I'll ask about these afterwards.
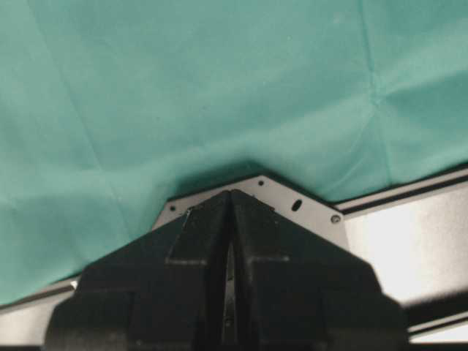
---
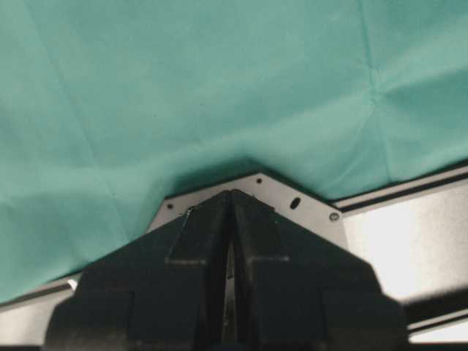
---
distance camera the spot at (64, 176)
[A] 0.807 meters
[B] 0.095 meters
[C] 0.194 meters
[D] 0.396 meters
D
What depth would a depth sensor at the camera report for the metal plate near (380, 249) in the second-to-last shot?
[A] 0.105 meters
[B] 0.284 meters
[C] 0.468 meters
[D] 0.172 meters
C
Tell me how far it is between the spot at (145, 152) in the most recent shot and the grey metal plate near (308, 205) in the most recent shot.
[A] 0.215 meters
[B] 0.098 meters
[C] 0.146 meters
C
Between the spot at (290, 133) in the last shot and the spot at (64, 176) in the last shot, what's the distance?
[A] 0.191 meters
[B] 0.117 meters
A
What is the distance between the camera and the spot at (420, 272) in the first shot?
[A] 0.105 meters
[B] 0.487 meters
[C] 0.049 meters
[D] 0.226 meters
B
